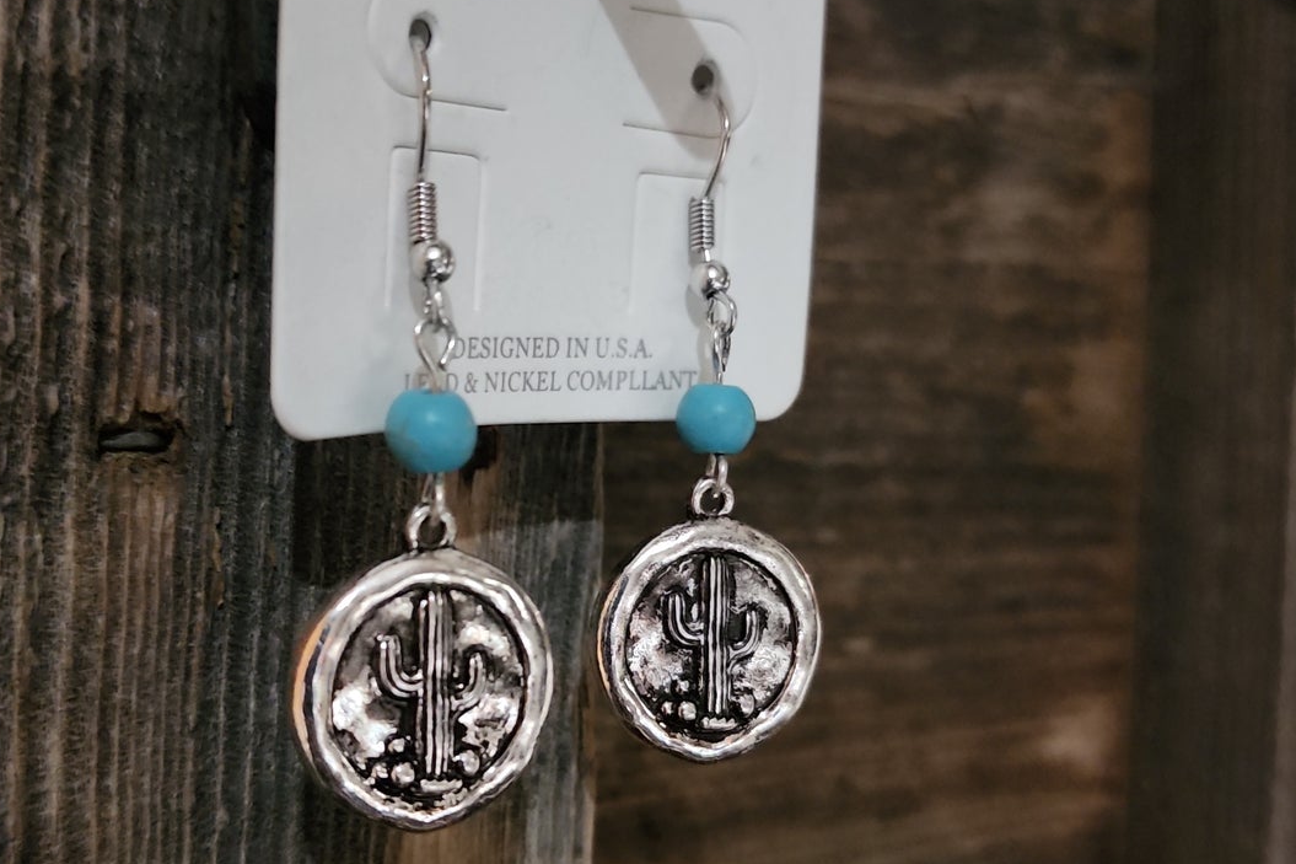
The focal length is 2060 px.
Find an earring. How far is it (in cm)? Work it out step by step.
Pixel: (428, 610)
Opposite edges: (421, 831), (428, 35)
Size in the image = √((428 - 421)² + (831 - 35)²) = 796 px
True size ≈ 6.1 cm
Depth = focal length · true size / size in the image = 2060 · 6.1 / 796 = 15.8 cm
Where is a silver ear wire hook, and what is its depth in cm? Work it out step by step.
Pixel: (426, 237)
Opposite edges: (419, 17), (437, 390)
Size in the image = √((437 - 419)² + (390 - 17)²) = 373 px
True size ≈ 2.8 cm
Depth = focal length · true size / size in the image = 2060 · 2.8 / 373 = 15.5 cm
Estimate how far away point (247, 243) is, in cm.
15.8
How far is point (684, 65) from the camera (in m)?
0.17
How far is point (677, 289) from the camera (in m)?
0.17
